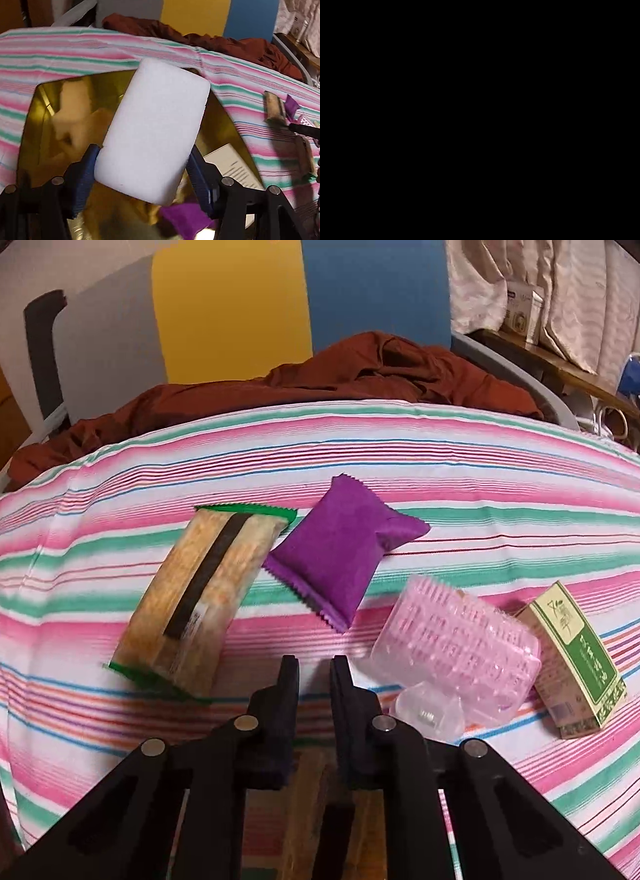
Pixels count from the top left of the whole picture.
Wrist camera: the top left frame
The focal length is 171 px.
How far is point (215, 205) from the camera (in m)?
0.06
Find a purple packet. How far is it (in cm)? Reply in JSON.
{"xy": [185, 218], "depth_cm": 13.7}
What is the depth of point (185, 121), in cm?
11.0
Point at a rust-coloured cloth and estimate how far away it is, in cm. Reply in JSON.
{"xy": [198, 38], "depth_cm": 47.6}
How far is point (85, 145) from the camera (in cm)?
16.9
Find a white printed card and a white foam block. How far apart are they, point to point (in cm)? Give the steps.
White printed card: pixel (234, 166), depth: about 16.7 cm
White foam block: pixel (154, 130), depth: about 10.7 cm
Offset in the image plane: about 11.5 cm
Depth offset = 16.7 - 10.7 = 6.0 cm
Straight-line distance = sqrt(offset in the image plane^2 + depth offset^2) = sqrt(11.5^2 + 6.0^2) = 13.0 cm
